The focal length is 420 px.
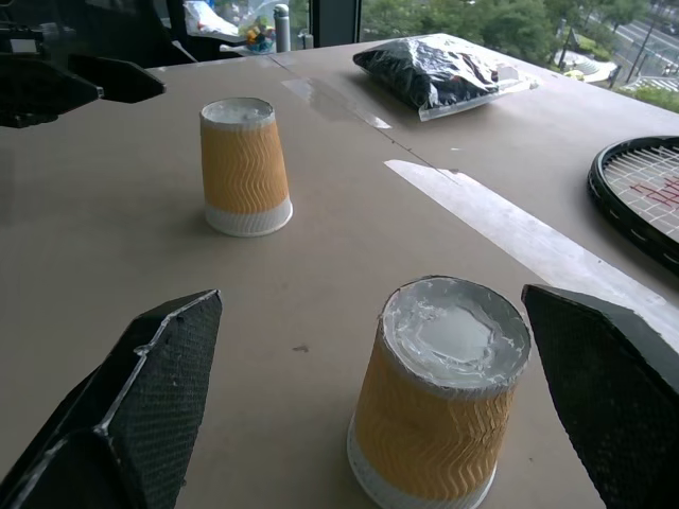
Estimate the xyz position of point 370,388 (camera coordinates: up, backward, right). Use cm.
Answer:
(-5.3, -16.4, 1.5)

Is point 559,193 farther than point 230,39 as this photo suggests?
No

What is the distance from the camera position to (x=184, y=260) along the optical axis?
12.25 inches

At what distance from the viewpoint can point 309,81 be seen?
608 mm

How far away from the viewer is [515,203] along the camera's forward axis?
0.37m

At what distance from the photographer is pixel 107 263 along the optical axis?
306mm

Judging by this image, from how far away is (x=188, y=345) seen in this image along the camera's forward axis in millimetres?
80

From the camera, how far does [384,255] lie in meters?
0.32

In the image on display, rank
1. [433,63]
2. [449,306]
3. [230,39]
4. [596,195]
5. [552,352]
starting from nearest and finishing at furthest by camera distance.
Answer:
[552,352] → [449,306] → [596,195] → [433,63] → [230,39]

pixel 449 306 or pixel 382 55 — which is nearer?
pixel 449 306

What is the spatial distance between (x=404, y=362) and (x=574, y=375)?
6.5 centimetres

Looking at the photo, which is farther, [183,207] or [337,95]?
[337,95]

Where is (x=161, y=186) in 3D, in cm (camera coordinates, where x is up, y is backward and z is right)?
(6.3, -38.5, -15.7)

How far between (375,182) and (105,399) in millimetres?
354

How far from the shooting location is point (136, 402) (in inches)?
2.46

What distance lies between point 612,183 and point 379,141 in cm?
22.9

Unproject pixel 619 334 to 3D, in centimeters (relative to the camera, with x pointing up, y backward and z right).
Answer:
(-1.3, -6.9, 4.8)

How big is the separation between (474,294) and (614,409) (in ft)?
0.32

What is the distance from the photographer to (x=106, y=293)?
0.28 m

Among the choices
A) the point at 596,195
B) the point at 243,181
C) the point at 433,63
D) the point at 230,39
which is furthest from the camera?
the point at 230,39

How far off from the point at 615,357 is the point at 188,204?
1.142 ft

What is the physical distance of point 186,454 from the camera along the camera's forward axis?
0.259ft

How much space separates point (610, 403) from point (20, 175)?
1.596 feet
